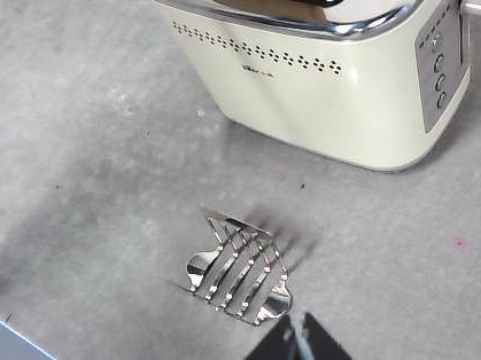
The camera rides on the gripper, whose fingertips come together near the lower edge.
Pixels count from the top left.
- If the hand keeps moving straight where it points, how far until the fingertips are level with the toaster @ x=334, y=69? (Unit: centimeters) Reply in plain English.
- The approach depth from the fingertips to the toaster @ x=334, y=69 is about 27.6 centimeters.
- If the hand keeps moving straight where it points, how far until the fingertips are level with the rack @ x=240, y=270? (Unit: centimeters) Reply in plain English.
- The approach depth from the fingertips to the rack @ x=240, y=270 is about 32.6 centimeters.
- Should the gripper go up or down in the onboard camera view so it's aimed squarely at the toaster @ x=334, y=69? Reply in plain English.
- In this camera frame, the fingers aim at the toaster @ x=334, y=69 once they move up.
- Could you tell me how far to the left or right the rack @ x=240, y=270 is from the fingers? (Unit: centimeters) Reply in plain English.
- The lateral move that lines the hand up with the rack @ x=240, y=270 is 5.3 centimeters to the left.
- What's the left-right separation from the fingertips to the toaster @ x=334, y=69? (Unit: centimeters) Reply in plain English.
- Measured left/right from the fingertips, the toaster @ x=334, y=69 sits 2.6 centimeters to the right.
